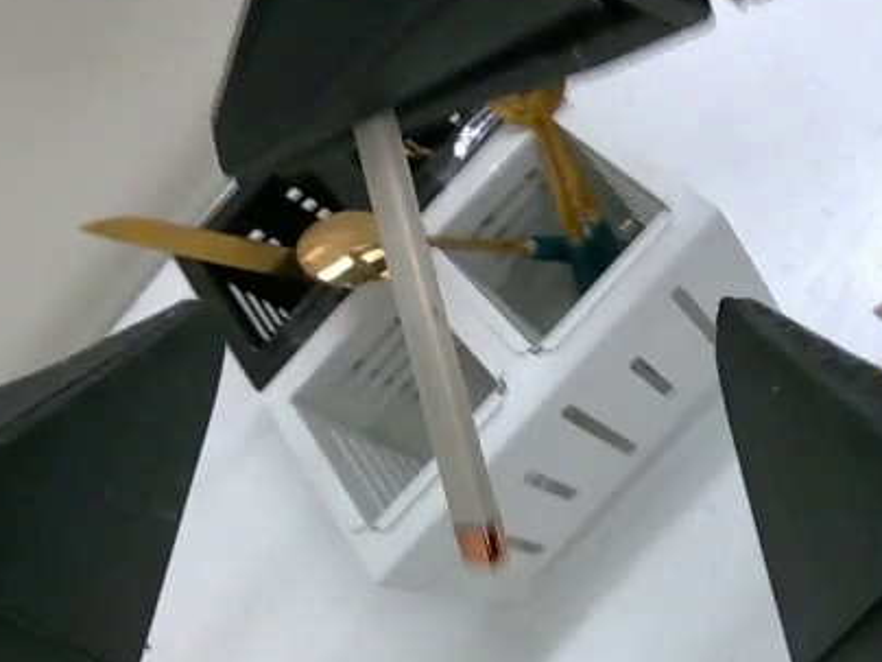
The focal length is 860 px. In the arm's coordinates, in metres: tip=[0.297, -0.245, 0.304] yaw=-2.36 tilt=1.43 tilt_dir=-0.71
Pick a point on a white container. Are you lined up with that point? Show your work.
White container: at (588, 385)
Spot straight below the gripper: (785, 549)
Offset right in the picture ~ -0.044 m
Offset up in the picture ~ 0.048 m
Picture right, in the arm's axes = (cos(yaw), sin(yaw)) = (cos(-2.36), sin(-2.36)) = (-0.710, -0.704)
Picture up, in the arm's axes = (-sin(yaw), cos(yaw)) = (0.704, -0.710)
Move = offset right * picture right + offset up * picture up = -0.044 * (-0.710, -0.704) + 0.048 * (0.704, -0.710) = (0.065, -0.003) m
New position = tip + move = (0.297, -0.245) + (0.065, -0.003) = (0.362, -0.248) m
Distance to move = sqrt(0.065**2 + (-0.003)**2) = 0.065 m
Lined up (within 0.02 m)? 0.065 >= 0.02, so no
